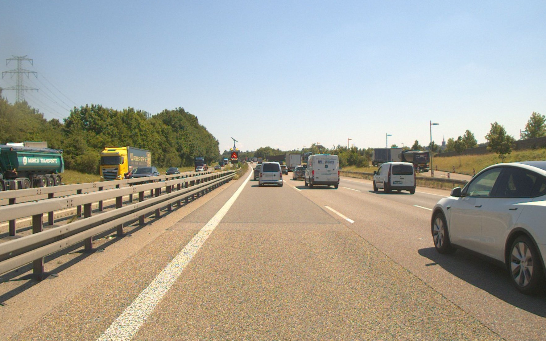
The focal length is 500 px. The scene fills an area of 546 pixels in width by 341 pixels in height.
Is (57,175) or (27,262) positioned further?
(57,175)

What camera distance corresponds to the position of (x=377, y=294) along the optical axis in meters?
6.11

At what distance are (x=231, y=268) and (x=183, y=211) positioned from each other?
377 inches

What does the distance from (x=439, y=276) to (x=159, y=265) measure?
13.7 feet

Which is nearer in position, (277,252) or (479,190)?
(479,190)

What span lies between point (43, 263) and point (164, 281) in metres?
1.68

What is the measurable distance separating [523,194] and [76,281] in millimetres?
6004

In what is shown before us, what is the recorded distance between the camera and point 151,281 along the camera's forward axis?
6621 mm

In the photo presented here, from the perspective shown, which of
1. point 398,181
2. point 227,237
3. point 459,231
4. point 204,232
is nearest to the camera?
point 459,231

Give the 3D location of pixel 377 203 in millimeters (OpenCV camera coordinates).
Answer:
(4380, 1316, 20921)

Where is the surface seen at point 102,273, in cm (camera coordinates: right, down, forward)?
(-243, 141, 712)

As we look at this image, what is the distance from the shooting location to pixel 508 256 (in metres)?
6.76

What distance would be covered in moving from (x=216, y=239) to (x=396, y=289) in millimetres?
4989

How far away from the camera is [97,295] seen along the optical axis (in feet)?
19.3

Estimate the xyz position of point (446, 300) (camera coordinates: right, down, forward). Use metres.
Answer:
(2.03, 1.45, 5.86)

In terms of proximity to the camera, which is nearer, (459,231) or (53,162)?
(459,231)

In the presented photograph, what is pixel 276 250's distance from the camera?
9.12 m

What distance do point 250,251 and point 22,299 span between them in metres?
4.17

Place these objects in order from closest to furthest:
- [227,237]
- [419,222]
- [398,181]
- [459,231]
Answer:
[459,231], [227,237], [419,222], [398,181]

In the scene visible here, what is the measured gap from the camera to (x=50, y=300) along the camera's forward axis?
5.71 m

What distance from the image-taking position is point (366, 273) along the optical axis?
722 cm

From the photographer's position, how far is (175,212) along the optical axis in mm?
16518

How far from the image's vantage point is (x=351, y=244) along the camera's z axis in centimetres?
995
